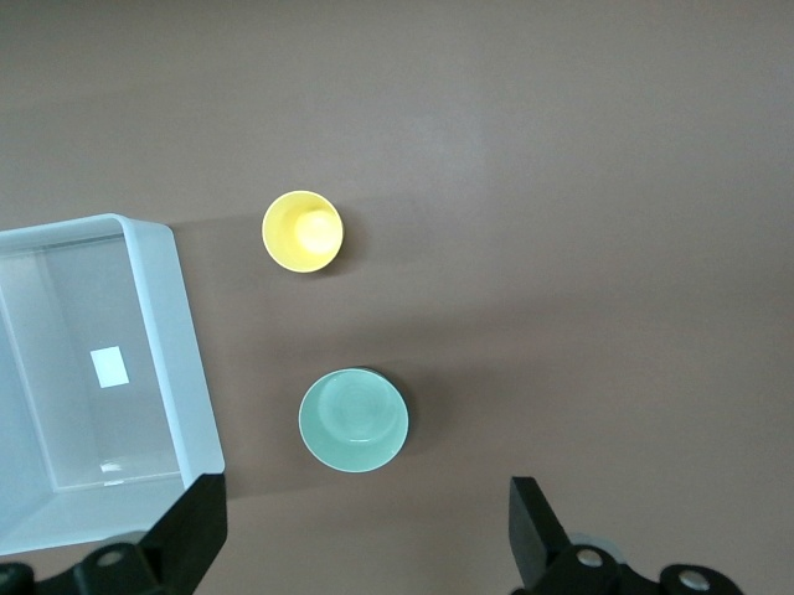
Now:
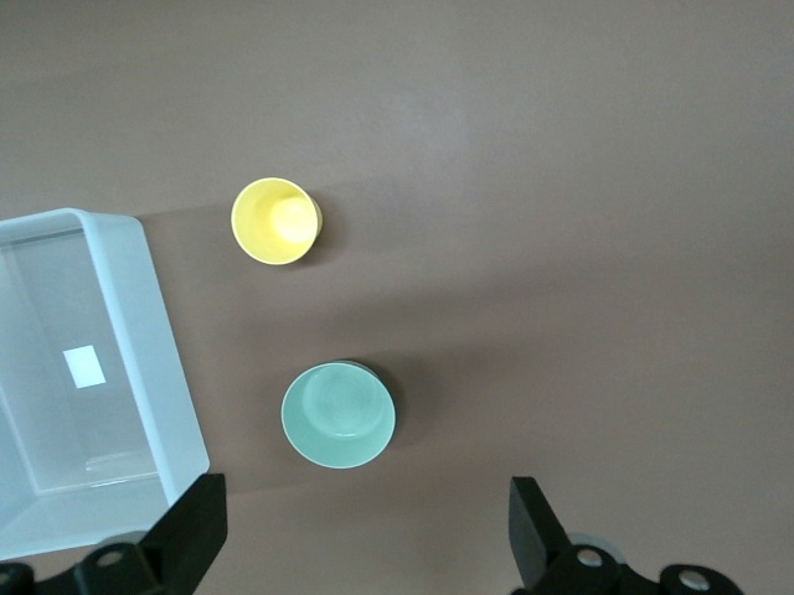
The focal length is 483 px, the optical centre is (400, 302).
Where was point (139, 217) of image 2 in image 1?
[170, 225]
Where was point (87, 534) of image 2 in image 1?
[103, 531]
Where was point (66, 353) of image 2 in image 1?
[93, 354]
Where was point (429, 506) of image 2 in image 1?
[438, 513]
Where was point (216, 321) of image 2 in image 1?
[239, 326]
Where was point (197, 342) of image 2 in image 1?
[220, 346]
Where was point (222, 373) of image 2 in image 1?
[242, 377]
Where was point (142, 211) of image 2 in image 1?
[173, 219]
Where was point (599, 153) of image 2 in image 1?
[608, 176]
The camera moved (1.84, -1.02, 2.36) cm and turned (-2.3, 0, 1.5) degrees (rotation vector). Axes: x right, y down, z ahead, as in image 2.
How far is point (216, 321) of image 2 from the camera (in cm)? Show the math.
Match in image 1: (239, 326)
Lens distortion: small
With the camera's turn undone = (239, 326) rotated by (2.3, 0, -1.5) degrees = (240, 311)
Shift in x = 240 − 216 = 24 px
Pixels from centre = 240 − 400 = -160 px
Depth = (focal length × move right − pixels from centre × move ahead) ÷ shift = (483 × 1.84 − (-160) × 2.36) ÷ 24 = (888.72 − (-377.6)) ÷ 24 = 1266.32 ÷ 24 = 52.8 cm
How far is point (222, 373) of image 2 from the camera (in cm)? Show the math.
Match in image 1: (242, 377)
Lens distortion: small
With the camera's turn undone = (242, 377) rotated by (2.3, 0, -1.5) degrees = (245, 361)
Shift in x = 245 − 222 = 23 px
Pixels from centre = 245 − 400 = -155 px
Depth = (focal length × move right − pixels from centre × move ahead) ÷ shift = (483 × 1.84 − (-155) × 2.36) ÷ 23 = (888.72 − (-365.8)) ÷ 23 = 1254.52 ÷ 23 = 54.5 cm
